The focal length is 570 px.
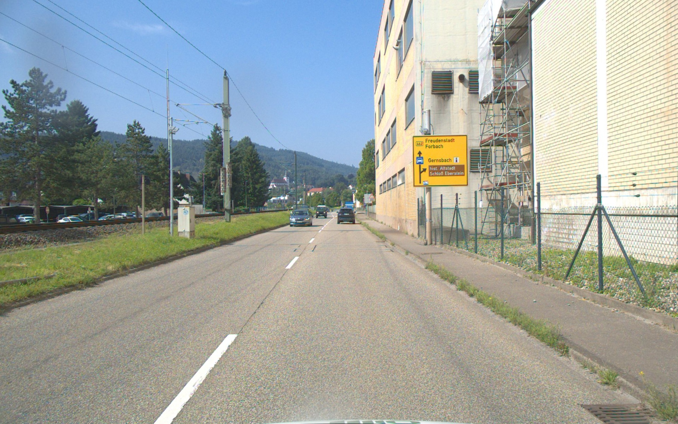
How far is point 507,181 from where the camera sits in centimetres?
2832

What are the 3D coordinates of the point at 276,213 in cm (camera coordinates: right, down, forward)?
(-774, 50, 6490)

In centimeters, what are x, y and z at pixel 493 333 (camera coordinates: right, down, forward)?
(195, 155, 744)

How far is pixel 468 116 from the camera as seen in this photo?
93.0 feet

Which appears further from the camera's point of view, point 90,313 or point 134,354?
point 90,313

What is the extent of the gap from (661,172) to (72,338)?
10350 millimetres

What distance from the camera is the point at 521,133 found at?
900 inches

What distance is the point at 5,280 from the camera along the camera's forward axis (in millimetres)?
11286

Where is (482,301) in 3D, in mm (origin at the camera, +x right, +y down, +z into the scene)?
(2316, 1493, 9596)

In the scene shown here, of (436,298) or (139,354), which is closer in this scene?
(139,354)

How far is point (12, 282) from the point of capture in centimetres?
1076

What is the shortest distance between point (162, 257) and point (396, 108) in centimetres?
2548

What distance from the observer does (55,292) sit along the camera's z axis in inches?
404

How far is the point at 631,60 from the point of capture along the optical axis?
1183 centimetres

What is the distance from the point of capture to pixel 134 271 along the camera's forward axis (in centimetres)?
1403

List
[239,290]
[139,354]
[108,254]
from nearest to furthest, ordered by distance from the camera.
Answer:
[139,354]
[239,290]
[108,254]

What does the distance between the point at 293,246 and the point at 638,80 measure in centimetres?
1579

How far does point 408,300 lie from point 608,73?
23.5 feet

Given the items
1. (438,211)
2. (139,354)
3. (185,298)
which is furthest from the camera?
(438,211)

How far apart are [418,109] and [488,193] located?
5.25 metres

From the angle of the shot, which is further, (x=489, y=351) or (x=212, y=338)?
(x=212, y=338)

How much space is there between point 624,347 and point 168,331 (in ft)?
18.3

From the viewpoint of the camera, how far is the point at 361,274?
14100 millimetres
